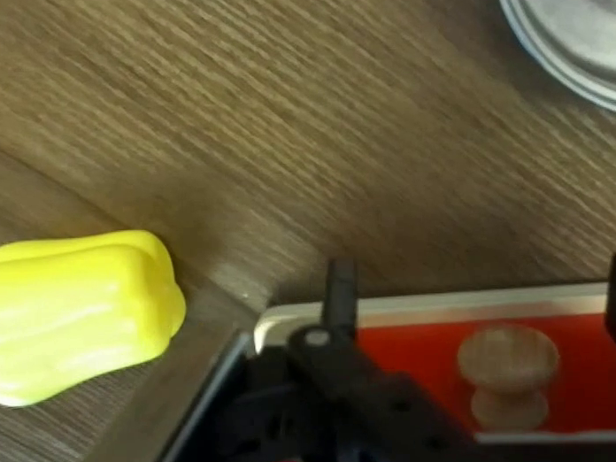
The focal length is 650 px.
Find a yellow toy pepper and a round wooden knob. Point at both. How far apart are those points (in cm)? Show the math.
Yellow toy pepper: at (67, 314), depth ≈ 18.6 cm
Round wooden knob: at (508, 359), depth ≈ 17.5 cm
Gap in the image plane ≈ 12.5 cm
Depth gap = 18.6 - 17.5 = 1.1 cm
Total distance = √(gap in the image plane² + depth gap²) = √(12.5² + 1.1²) = 12.5 cm
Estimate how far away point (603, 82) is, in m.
0.183
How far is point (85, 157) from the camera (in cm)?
21.3
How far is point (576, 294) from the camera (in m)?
0.207
